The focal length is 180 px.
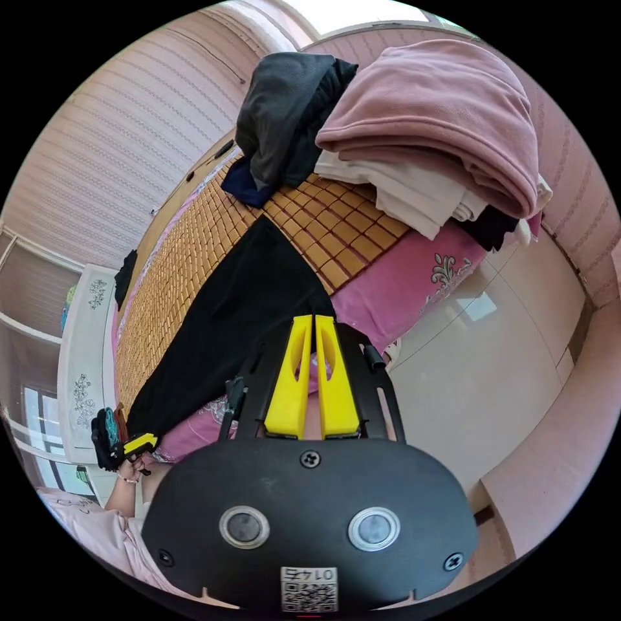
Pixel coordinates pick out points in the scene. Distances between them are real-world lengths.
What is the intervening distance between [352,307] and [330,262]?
3.02 inches

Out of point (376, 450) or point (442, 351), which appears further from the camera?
point (442, 351)

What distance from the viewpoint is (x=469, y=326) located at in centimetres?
63.0

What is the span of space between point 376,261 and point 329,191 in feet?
0.60

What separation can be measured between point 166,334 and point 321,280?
547 millimetres

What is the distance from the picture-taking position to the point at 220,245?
42.5 cm

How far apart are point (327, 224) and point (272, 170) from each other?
0.684ft

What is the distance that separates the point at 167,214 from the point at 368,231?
1.60m

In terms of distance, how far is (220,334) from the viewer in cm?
33.3

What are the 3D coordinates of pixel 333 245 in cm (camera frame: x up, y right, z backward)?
(11.2, 3.1, -26.9)

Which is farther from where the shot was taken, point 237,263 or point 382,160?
point 237,263

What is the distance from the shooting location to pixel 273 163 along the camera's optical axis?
12.21 inches

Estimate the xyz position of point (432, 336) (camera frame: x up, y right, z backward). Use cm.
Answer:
(-8.1, 52.6, -70.3)

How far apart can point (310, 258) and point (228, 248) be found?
9.75 inches

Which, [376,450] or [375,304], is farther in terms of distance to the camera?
[375,304]

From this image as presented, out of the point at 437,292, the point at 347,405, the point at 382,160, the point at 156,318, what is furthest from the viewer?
the point at 156,318

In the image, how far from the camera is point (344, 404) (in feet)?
0.22

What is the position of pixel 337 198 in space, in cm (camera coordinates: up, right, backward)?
(21.5, 4.3, -28.7)

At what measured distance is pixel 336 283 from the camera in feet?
0.83

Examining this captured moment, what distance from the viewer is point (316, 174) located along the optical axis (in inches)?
12.90

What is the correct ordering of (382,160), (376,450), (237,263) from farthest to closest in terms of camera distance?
(237,263)
(382,160)
(376,450)

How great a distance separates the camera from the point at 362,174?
0.651 ft

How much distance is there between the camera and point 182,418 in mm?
360
